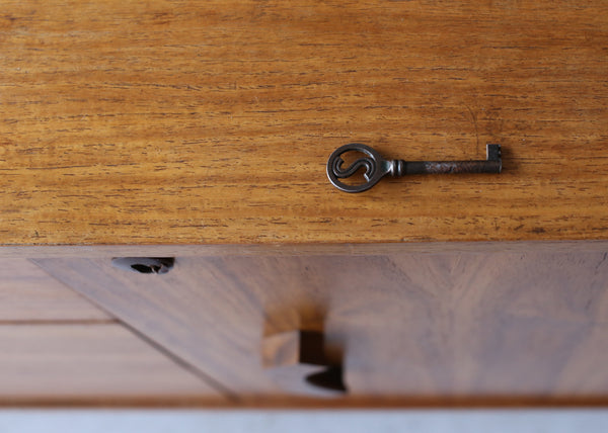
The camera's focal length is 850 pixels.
Distance of the metal key at <402, 167> from the lens? Measure in cm. Tell me briefly. -> About 31.4 centimetres from the camera.
Give me the longest visible dimension of the metal key at <402, 167>. Measure in cm. Tell me briefly. -> 6.5 centimetres, roughly.
